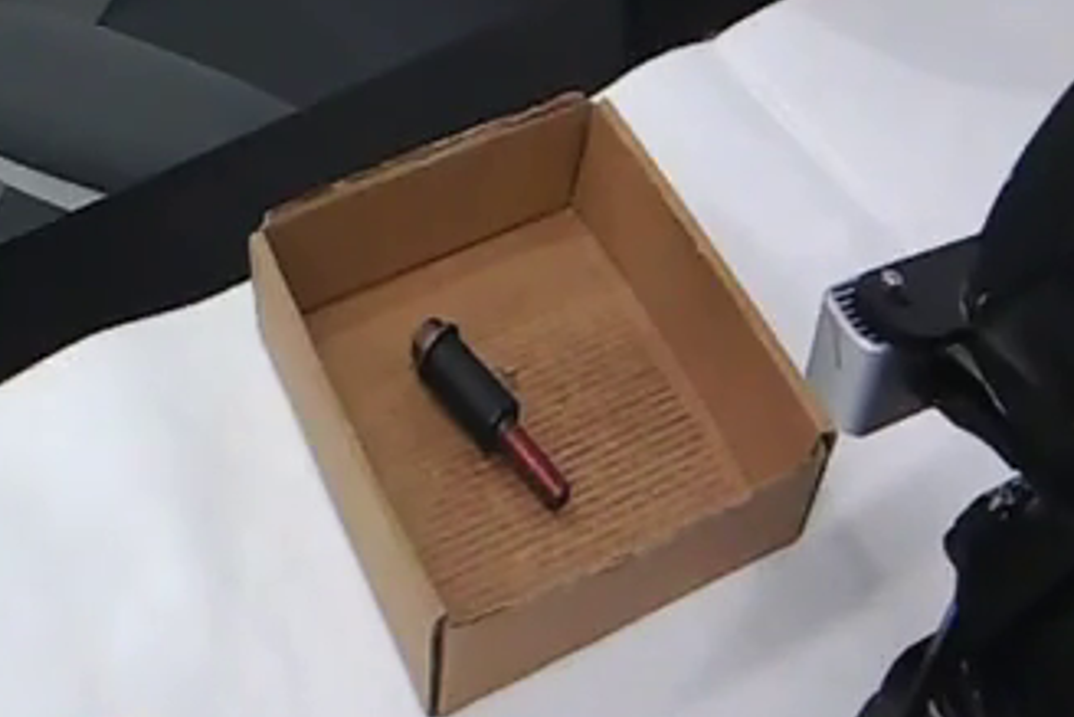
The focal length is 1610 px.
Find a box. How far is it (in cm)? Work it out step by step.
Location: (532, 230)
Endpoints: (436, 148), (646, 610)
Size in pixels = sqrt((646 - 436)^2 + (610 - 148)^2) = 507 px
Actual size ≈ 17.6 cm
Depth = focal length * actual size / size in pixels = 1610 * 17.6 / 507 = 55.9 cm
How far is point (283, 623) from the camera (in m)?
0.503
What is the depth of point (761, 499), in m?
0.490
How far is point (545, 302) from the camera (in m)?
0.582
